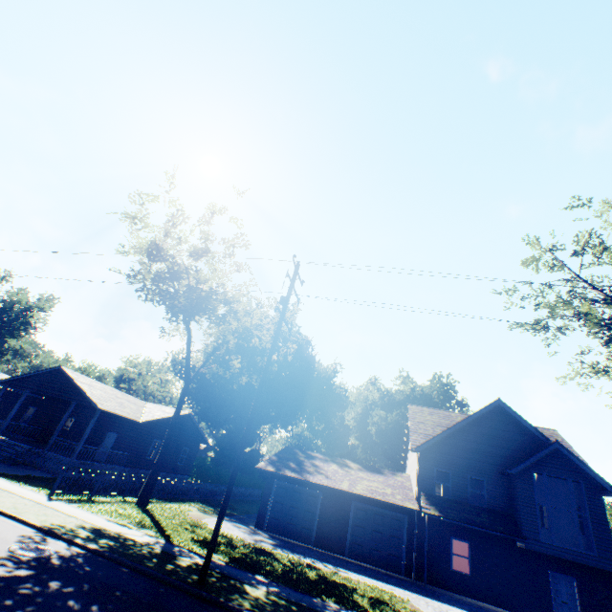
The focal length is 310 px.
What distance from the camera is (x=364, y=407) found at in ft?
194

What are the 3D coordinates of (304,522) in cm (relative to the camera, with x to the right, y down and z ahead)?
(-9, 1426, 2014)

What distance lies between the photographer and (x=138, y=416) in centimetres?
2559

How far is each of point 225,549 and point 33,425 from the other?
26094mm

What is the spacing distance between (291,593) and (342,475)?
12513mm

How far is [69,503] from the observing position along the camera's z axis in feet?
46.9

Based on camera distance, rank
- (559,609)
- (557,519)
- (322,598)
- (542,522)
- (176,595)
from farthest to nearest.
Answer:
(542,522) → (557,519) → (559,609) → (322,598) → (176,595)

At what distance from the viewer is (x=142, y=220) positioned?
2059cm

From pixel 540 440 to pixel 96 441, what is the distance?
33833 millimetres

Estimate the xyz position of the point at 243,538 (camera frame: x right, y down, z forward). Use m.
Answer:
(-3.37, 12.52, 16.45)

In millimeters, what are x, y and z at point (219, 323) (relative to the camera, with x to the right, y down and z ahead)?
(-5581, 1141, 19734)

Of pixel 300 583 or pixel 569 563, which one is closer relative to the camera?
pixel 300 583

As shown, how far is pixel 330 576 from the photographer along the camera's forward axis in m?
13.6

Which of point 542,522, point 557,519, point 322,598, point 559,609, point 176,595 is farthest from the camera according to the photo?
point 542,522

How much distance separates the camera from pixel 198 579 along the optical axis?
903 centimetres

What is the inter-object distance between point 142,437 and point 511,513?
2726 centimetres

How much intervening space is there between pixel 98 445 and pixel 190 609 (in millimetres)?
23661

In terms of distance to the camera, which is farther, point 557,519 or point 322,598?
point 557,519

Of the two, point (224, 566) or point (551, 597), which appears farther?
point (551, 597)

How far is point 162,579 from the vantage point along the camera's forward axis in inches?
345

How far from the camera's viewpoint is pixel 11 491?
43.5 feet

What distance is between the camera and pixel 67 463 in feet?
66.6

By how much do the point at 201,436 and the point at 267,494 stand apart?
15781 millimetres
